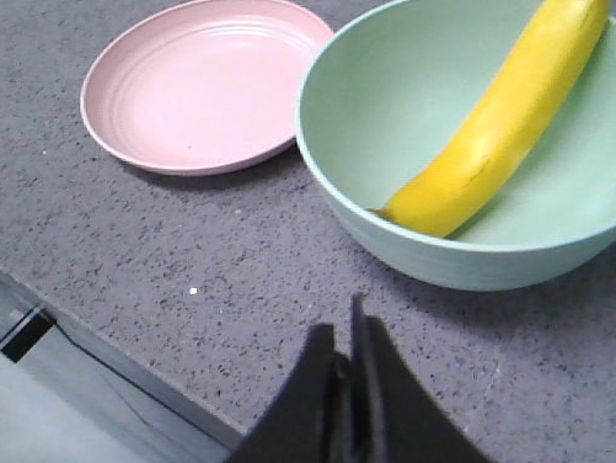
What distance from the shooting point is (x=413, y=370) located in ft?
1.075

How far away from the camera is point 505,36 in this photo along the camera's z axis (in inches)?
14.85

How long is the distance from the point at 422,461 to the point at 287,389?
25mm

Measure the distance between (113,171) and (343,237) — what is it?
179 mm

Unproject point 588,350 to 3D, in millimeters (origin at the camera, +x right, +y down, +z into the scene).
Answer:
(149, 63, 321)

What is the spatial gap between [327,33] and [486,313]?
0.844ft

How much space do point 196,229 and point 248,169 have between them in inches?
2.34

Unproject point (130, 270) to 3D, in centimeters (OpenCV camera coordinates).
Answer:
(-11.1, 2.4, 38.8)

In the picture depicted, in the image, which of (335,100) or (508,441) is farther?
(335,100)

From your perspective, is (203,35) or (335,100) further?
(203,35)

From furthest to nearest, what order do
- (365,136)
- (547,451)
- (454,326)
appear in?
(365,136), (454,326), (547,451)

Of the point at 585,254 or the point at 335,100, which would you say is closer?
the point at 585,254

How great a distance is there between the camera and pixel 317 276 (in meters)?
0.370

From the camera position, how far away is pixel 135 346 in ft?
1.169

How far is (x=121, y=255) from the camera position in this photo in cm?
39.7

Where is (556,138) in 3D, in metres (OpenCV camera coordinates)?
(0.157, -0.059, 0.375)

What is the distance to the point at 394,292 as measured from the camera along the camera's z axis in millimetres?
357

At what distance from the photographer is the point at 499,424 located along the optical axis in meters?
0.305

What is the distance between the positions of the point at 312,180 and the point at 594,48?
193 millimetres

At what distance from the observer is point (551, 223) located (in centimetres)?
35.6

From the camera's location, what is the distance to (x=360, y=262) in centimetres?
37.2

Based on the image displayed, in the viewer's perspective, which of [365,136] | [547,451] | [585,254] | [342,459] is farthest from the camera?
[365,136]

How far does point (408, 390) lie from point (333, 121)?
28.4 cm
